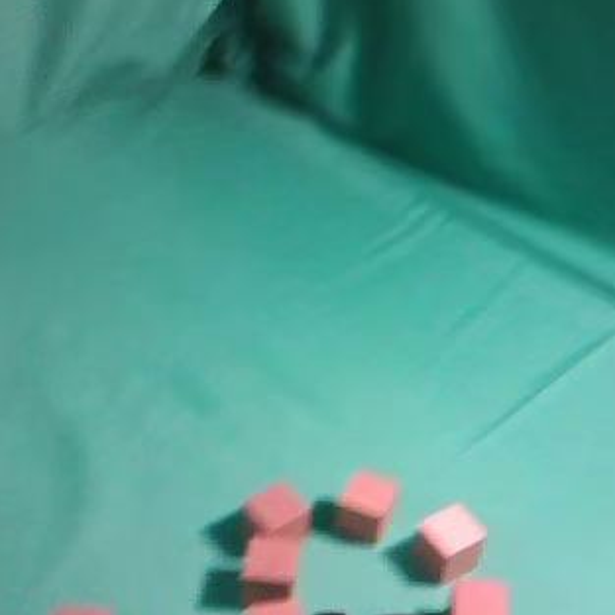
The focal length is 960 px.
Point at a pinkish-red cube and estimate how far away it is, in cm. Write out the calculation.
Location: (450, 537)
Edges: (423, 566), (476, 519)
Apparent size = sqrt((476 - 423)**2 + (566 - 519)**2) = 71 px
True size ~ 4.4 cm
Depth = focal length * true size / apparent size = 960 * 4.4 / 71 = 59.5 cm
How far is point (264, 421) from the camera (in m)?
0.701
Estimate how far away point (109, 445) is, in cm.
66.8
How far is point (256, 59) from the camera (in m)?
1.139
